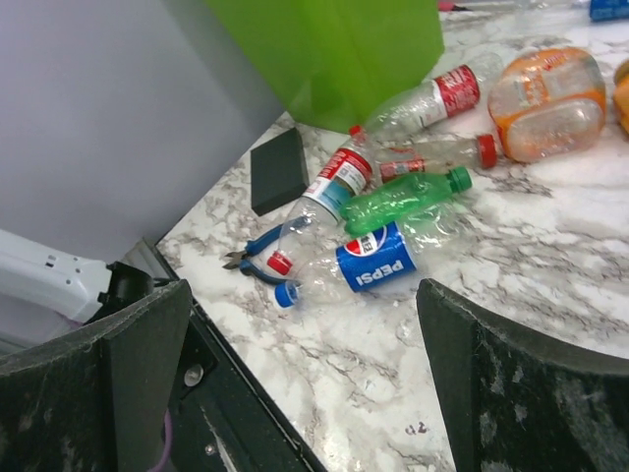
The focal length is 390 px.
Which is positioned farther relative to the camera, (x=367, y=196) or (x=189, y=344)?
(x=189, y=344)

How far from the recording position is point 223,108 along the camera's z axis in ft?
2.52

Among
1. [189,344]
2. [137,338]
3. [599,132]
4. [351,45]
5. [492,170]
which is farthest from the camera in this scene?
[189,344]

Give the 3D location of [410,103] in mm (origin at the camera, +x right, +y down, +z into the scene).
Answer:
(133, -194, 551)

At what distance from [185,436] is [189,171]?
19.70 inches

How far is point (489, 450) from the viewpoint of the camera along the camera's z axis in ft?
0.28

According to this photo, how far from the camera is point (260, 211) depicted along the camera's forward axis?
2.094ft

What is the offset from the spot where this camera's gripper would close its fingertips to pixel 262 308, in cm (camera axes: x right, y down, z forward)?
(-7.0, 7.6, 38.4)

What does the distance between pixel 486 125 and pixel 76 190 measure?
0.68 m

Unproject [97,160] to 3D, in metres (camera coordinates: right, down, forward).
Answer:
(-0.389, -0.138, 0.675)

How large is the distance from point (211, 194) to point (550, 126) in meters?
0.58

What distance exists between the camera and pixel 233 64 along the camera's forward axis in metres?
0.74

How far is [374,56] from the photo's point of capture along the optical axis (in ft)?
1.80

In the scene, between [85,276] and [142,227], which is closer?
[85,276]

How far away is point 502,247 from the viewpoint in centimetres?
41.9

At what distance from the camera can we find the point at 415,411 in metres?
0.37

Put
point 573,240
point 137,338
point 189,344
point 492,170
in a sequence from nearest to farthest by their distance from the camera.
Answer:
point 137,338, point 573,240, point 492,170, point 189,344

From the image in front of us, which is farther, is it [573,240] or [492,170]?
[492,170]

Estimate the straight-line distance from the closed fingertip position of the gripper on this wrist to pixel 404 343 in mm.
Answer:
295

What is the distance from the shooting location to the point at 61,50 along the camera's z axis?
1.911ft

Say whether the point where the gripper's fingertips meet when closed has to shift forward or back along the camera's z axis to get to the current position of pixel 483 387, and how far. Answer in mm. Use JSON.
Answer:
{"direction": "back", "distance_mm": 60}

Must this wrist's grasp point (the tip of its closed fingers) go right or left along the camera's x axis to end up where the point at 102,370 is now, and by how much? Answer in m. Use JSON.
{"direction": "left", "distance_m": 0.044}

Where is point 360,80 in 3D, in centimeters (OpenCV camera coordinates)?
(6.1, -22.7, 54.9)

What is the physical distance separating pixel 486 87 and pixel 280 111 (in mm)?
453

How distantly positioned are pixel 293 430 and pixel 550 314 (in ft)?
0.94

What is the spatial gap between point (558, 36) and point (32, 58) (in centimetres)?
77.9

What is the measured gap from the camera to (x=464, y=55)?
0.64 metres
